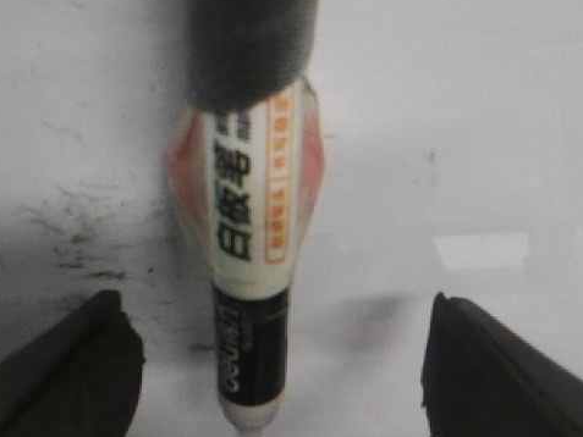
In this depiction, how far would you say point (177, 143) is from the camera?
0.109 m

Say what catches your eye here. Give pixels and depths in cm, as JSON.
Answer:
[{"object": "black holder", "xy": [252, 18], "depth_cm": 8.0}, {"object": "whiteboard", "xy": [529, 115], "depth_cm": 12.1}, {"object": "black-and-white marker", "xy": [249, 300], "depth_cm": 10.7}]

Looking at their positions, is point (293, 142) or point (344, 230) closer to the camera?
point (293, 142)

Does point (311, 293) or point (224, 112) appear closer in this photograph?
point (224, 112)

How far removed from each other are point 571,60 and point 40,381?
0.107 m

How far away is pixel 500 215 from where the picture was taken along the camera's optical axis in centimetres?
13.5

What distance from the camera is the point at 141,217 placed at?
128 millimetres

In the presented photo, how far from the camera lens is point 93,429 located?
10.0cm

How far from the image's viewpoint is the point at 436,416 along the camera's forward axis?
112 millimetres

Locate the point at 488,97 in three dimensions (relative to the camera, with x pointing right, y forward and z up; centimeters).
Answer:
(3.9, 11.8, 2.4)

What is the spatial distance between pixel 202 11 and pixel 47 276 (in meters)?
0.079

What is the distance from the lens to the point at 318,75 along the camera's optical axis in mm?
113

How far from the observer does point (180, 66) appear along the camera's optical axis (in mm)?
110

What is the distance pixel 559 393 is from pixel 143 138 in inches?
3.30

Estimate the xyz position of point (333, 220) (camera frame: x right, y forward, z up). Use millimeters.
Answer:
(9, 132, 0)

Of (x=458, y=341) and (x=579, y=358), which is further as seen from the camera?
(x=579, y=358)

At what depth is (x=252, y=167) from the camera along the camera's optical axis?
3.64 inches

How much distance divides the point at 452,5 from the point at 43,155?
8.3 cm
